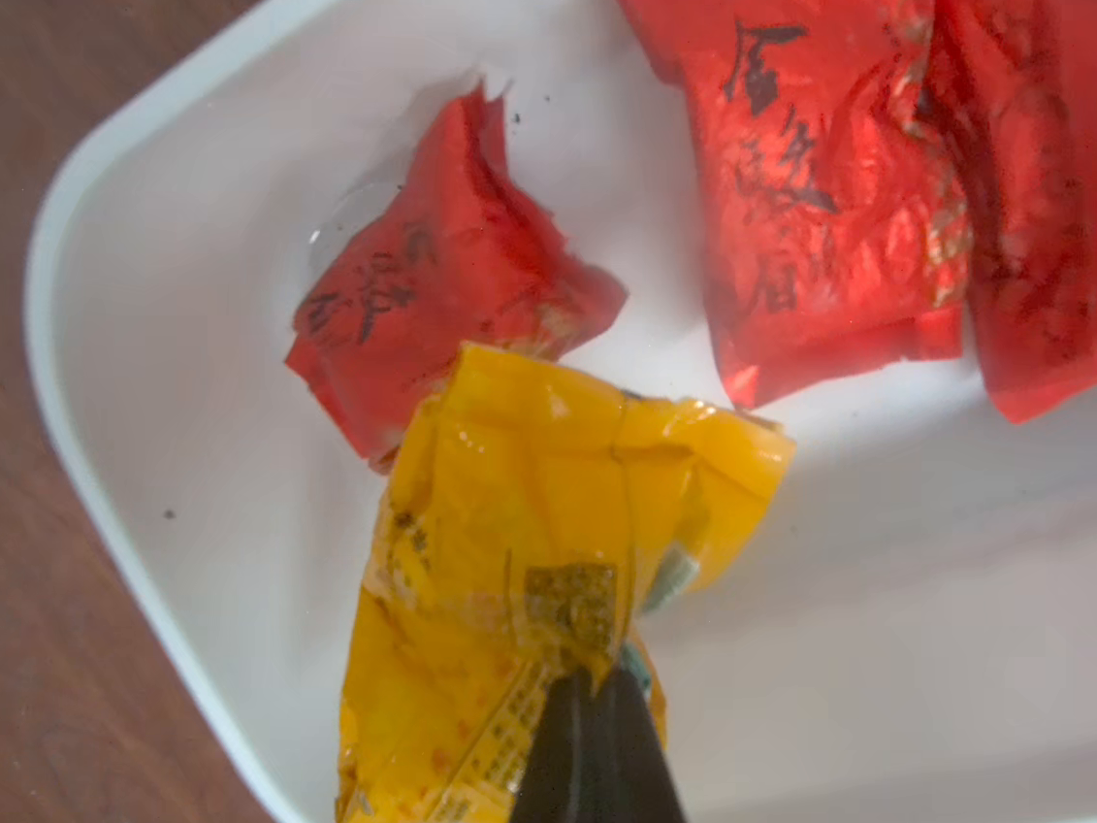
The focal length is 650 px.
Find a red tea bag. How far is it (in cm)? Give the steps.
Pixel: (459, 269)
Endpoints: (293, 369), (541, 207)
Apparent span = √((541 − 293)² + (369 − 207)²) = 296 px
Physical span ≈ 6.5 cm
Depth = focal length × physical span / apparent span = 650 × 6.5 / 296 = 14.3 cm
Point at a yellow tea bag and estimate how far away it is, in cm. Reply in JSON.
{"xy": [498, 596], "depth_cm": 8.9}
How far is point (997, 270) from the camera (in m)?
0.12
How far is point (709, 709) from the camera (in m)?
0.17
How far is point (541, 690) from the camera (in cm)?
8.8
